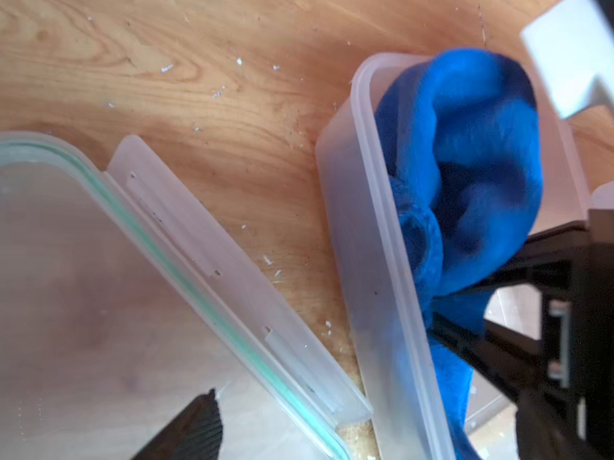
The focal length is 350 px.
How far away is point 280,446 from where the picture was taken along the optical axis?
158mm

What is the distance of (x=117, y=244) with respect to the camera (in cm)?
15.0

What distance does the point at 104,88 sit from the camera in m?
0.157

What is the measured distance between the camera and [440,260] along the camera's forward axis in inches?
5.10

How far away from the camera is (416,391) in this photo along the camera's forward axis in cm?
12.1

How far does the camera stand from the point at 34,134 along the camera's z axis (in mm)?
142

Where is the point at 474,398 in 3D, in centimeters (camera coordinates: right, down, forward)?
(10.1, 9.4, 19.8)

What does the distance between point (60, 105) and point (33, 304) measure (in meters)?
0.070

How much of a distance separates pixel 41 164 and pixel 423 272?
0.146m

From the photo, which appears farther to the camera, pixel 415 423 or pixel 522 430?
pixel 415 423

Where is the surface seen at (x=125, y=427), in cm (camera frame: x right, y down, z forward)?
(-6.3, 6.6, 14.2)

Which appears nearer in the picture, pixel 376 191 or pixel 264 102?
pixel 376 191

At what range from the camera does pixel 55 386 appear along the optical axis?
0.137 meters

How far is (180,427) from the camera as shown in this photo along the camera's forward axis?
0.088m

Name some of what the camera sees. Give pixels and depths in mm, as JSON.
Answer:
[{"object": "blue cloth", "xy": [457, 149], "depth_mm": 135}, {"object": "green seal", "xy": [22, 315], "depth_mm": 138}]

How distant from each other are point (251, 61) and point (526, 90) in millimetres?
130

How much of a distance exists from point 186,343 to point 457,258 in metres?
0.112

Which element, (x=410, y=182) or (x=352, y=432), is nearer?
(x=410, y=182)
